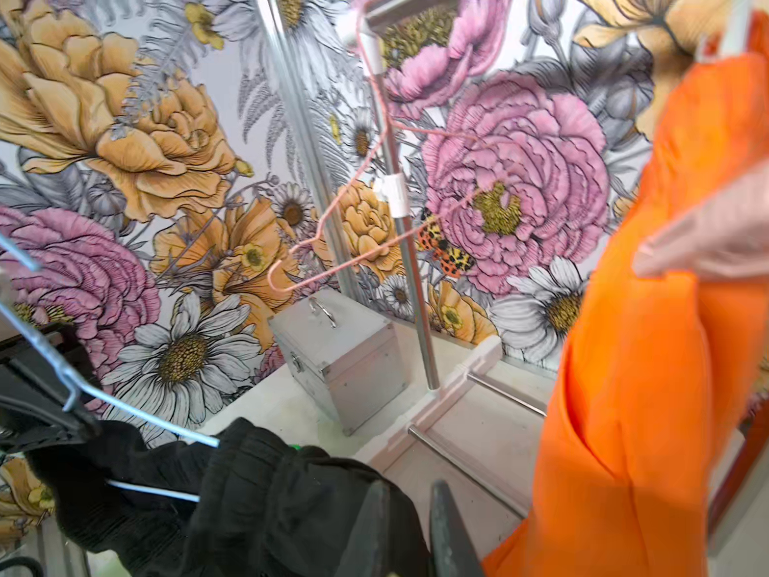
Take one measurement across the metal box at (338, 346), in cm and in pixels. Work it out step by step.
True size ≈ 27.8 cm
Edge pixels: (301, 300), (386, 403)
Size in the image = sqrt((386 - 301)^2 + (403 - 300)^2) = 134 px
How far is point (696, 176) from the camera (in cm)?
11.1
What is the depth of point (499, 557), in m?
0.39
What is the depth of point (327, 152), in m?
0.81
